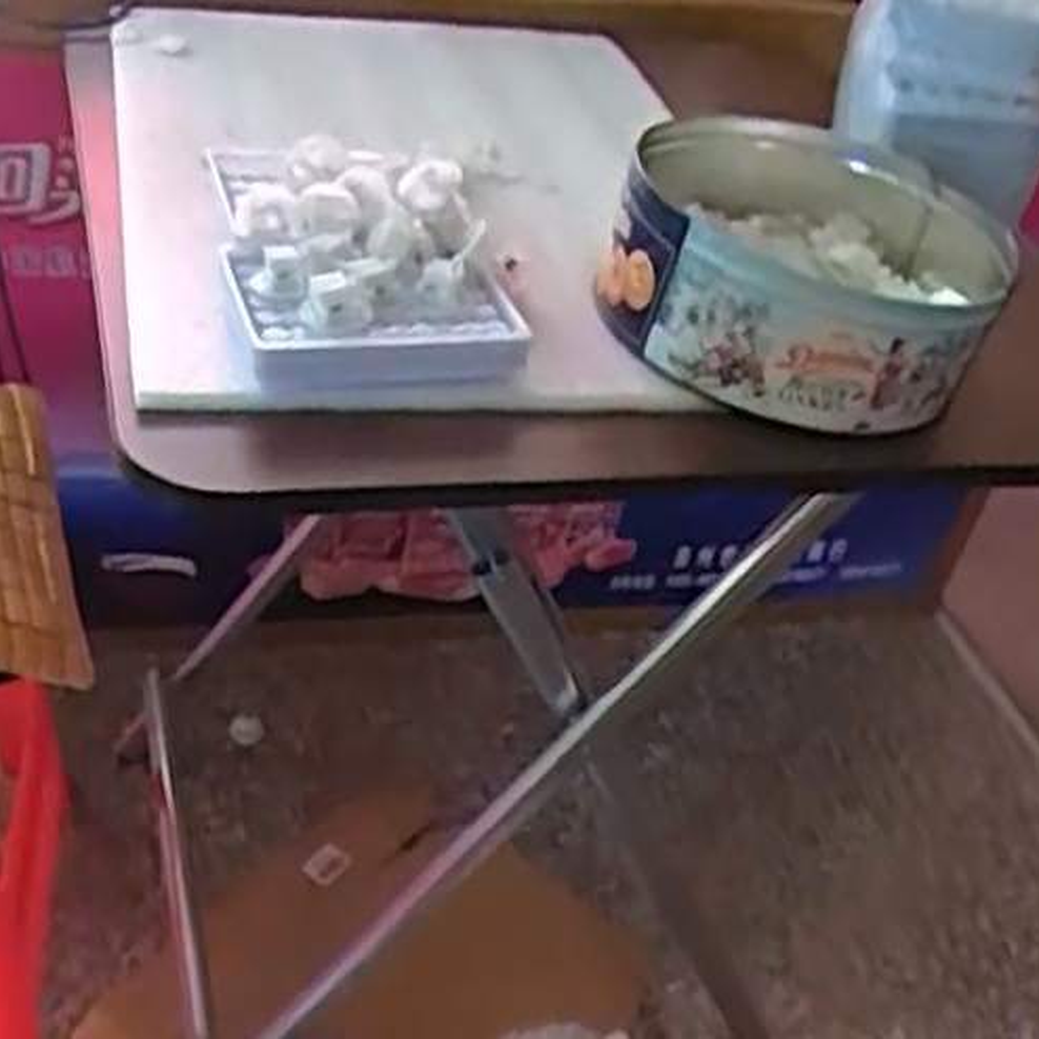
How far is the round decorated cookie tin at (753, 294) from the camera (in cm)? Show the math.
Edge pixels: (621, 188), (999, 314)
Real size ≈ 19.7 cm
Apparent size = √((999 − 621)² + (314 − 188)²) = 398 px
Focal length ≈ 1390 px
Distance = focal length × real size ÷ apparent size = 1390 × 19.7 ÷ 398 = 68.8 cm
